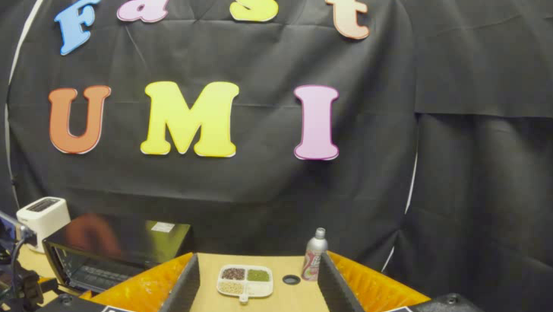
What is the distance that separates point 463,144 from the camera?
0.637 metres

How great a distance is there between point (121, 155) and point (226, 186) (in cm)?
42.3

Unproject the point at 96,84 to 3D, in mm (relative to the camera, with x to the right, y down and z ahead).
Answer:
(-687, -326, 706)

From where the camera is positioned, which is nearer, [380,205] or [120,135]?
[120,135]

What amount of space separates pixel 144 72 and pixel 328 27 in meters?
0.762

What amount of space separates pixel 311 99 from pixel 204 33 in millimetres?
509

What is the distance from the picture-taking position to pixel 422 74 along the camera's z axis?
2.821 feet

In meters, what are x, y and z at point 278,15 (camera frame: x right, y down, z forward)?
(0.020, -0.658, 0.844)

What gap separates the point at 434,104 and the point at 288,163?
2.137ft

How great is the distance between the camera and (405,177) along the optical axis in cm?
90.2

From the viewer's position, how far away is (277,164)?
2.821 ft

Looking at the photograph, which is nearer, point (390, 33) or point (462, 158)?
point (462, 158)

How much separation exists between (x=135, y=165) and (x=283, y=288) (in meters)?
0.689

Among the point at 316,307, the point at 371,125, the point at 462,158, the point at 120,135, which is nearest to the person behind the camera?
the point at 316,307

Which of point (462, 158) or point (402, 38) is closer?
point (462, 158)

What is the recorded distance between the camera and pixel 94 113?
2.365 feet

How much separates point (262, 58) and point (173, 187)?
0.633 metres

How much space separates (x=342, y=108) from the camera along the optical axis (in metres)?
0.868

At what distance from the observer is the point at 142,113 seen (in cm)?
77.1

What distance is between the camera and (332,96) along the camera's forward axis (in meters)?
0.865

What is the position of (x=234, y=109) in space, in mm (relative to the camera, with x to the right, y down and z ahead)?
(-148, -187, 841)

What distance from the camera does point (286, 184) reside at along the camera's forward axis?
86.5cm

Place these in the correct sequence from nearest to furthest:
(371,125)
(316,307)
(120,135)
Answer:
(316,307) → (120,135) → (371,125)
